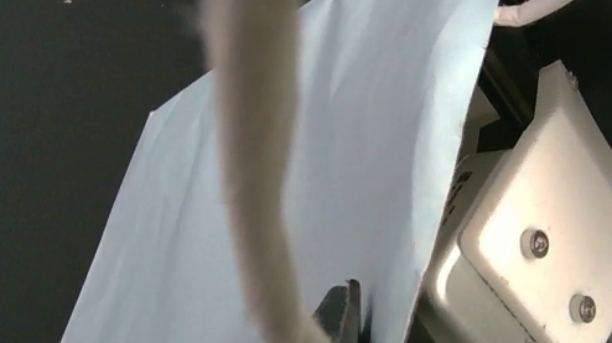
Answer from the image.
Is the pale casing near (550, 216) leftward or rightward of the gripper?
Right
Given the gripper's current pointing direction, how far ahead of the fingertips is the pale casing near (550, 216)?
Roughly 0.009 m
